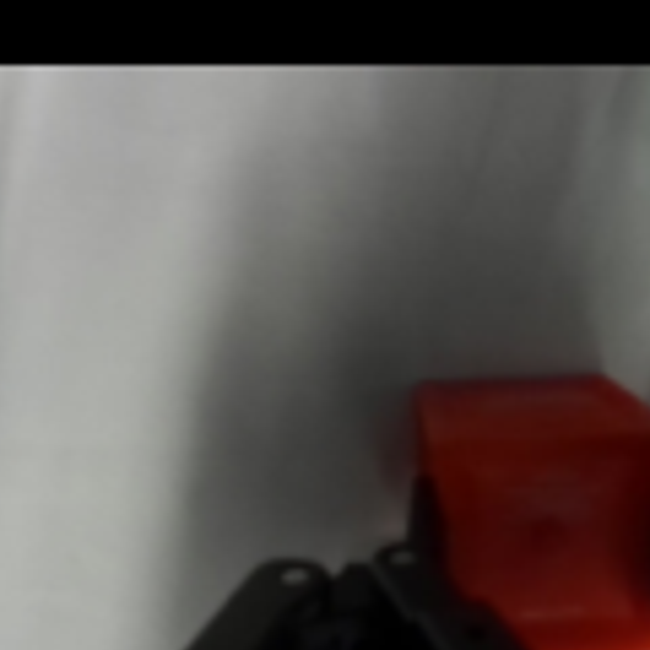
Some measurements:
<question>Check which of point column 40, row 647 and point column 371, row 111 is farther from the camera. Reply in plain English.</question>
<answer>For point column 40, row 647 versus point column 371, row 111, the deeper object is point column 40, row 647.</answer>
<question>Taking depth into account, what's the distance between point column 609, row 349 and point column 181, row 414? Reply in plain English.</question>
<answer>Point column 609, row 349 and point column 181, row 414 are 4.7 inches apart.</answer>
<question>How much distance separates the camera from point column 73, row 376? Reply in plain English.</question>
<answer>The z-distance from the camera to point column 73, row 376 is 7.4 inches.</answer>
